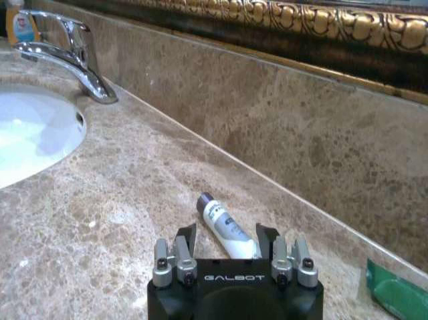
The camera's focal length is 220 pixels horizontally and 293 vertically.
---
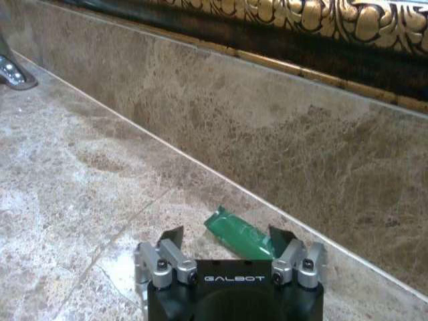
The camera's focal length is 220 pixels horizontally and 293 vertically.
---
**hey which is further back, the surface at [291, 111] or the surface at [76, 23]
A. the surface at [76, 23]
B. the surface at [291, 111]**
A

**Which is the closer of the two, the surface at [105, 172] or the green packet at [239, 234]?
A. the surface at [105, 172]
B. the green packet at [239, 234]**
B

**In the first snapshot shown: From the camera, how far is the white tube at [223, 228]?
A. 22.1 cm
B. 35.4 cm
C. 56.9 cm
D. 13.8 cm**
A

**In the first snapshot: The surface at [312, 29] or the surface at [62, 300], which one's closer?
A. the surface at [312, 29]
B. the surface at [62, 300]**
B

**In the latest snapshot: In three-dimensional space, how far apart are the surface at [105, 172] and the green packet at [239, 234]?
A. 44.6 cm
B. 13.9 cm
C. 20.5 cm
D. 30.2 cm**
C

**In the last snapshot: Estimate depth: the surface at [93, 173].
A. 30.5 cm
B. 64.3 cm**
A

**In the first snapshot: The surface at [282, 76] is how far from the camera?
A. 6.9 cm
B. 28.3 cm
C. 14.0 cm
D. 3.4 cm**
B

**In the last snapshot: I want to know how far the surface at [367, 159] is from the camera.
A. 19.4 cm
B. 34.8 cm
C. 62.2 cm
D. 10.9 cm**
A

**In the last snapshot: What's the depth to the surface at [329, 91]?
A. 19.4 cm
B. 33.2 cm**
A

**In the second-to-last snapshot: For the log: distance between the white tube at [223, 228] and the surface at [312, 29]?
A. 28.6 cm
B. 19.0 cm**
B

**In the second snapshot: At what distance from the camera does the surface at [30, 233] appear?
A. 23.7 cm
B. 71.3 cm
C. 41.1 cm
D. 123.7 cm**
A

